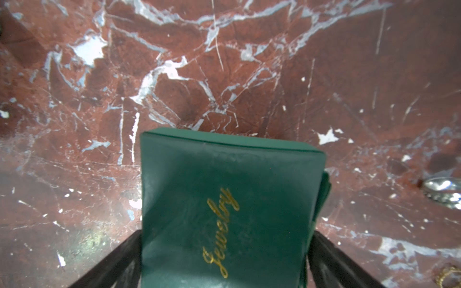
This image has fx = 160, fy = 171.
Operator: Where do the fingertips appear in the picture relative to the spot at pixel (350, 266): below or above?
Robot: Above
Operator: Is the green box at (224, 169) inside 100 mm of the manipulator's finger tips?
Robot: Yes
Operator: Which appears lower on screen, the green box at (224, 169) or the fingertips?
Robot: The fingertips
